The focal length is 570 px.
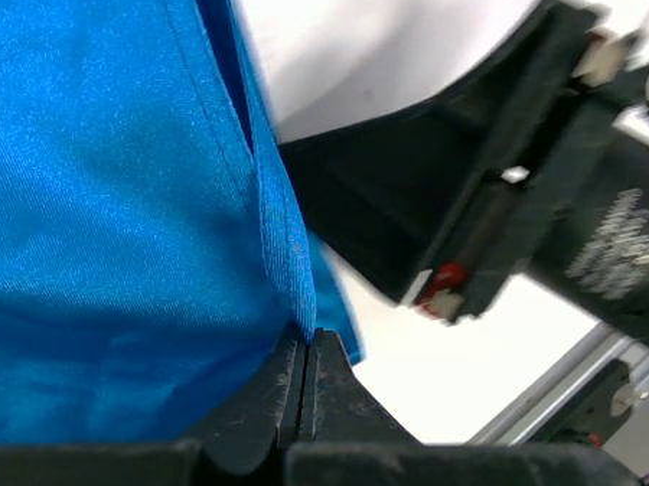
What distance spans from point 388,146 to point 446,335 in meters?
0.161

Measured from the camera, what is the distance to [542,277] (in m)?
0.179

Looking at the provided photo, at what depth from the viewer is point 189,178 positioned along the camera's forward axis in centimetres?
20.5

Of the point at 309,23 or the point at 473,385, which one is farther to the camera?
the point at 473,385

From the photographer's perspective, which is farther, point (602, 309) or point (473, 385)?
point (473, 385)

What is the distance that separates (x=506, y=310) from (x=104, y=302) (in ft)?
0.781

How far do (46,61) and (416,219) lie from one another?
0.416 feet

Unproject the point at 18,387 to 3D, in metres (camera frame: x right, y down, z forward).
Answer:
(-0.110, 0.052, 0.199)

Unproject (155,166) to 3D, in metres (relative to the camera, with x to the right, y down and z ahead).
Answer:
(-0.059, -0.027, 0.200)

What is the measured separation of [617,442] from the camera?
1.573 feet

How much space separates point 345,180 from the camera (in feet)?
0.656

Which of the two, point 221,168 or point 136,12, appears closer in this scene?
point 136,12

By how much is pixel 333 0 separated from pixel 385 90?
44 mm

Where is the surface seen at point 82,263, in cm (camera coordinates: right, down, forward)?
(-8.2, 0.7, 19.1)

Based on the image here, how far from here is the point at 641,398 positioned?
0.476m

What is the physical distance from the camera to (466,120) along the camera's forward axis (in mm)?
172

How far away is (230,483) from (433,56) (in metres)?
0.245

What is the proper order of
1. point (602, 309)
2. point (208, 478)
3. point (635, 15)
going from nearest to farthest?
1. point (208, 478)
2. point (602, 309)
3. point (635, 15)

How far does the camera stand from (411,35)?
248 mm

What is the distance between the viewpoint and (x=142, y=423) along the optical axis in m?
0.213

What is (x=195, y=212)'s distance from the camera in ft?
0.684

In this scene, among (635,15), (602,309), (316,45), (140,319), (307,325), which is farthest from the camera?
(635,15)

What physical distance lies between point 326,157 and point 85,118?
81 mm
